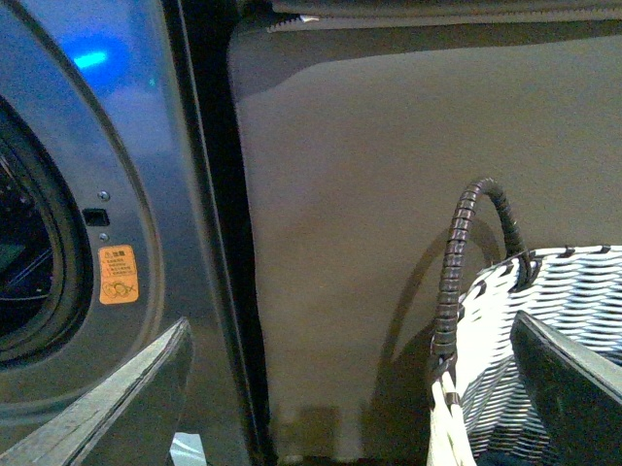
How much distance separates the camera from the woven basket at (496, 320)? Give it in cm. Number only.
29.2
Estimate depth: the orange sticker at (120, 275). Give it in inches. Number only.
12.8
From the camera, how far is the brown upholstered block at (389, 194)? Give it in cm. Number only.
29.8
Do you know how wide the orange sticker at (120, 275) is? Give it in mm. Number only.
33
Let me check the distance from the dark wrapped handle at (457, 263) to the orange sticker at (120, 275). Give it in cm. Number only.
27.1
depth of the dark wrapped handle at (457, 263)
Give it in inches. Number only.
7.6
